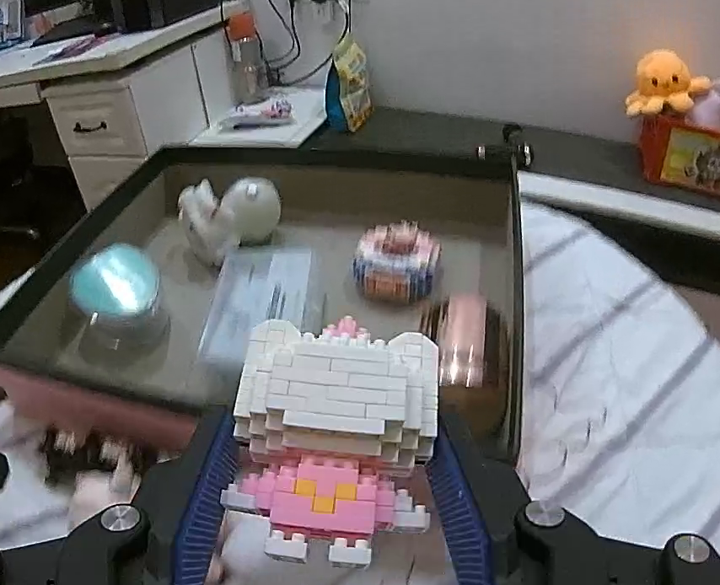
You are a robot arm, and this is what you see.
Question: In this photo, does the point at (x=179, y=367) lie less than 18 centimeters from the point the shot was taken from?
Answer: nope

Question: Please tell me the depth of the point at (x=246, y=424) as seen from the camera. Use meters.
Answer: 0.10 meters

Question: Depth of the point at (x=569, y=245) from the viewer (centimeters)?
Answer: 35 centimeters

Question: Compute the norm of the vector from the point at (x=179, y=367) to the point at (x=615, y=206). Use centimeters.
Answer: 94 centimeters

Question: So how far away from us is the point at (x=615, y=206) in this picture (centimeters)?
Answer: 96 centimeters

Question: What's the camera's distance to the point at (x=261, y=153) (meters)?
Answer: 0.38 meters

